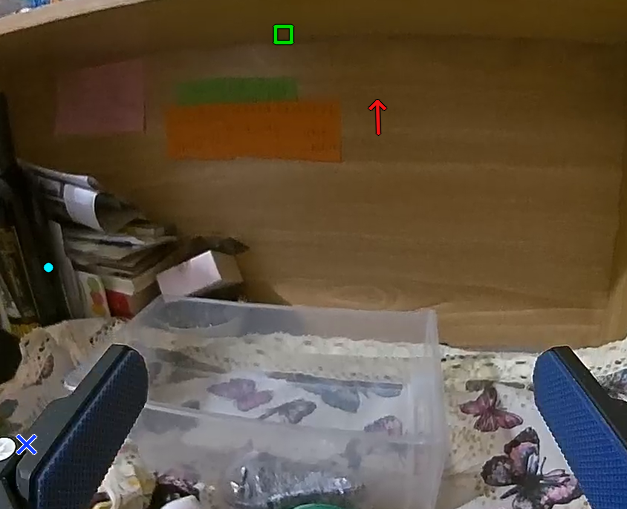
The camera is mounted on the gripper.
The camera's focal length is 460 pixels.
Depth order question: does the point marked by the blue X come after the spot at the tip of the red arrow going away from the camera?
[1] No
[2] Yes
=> [1]
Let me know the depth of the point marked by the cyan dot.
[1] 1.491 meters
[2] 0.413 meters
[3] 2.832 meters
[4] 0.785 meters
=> [2]
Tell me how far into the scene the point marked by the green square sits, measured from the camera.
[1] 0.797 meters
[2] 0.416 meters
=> [2]
